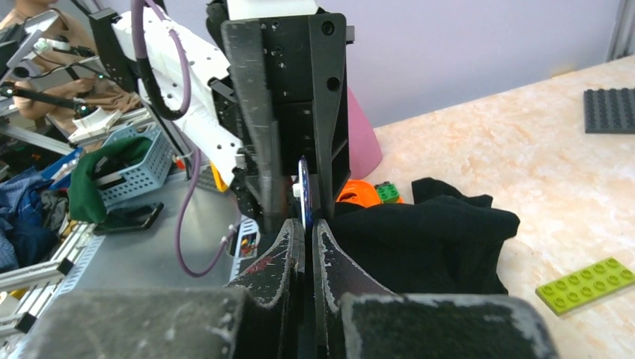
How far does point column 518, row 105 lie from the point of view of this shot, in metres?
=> About 0.648 metres
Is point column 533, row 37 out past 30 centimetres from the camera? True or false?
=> True
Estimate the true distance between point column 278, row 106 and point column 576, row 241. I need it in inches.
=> About 16.6 inches
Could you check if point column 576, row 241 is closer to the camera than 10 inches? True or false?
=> False
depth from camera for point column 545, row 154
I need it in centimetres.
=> About 52.9 centimetres
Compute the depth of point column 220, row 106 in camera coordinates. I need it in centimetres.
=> About 34.5 centimetres
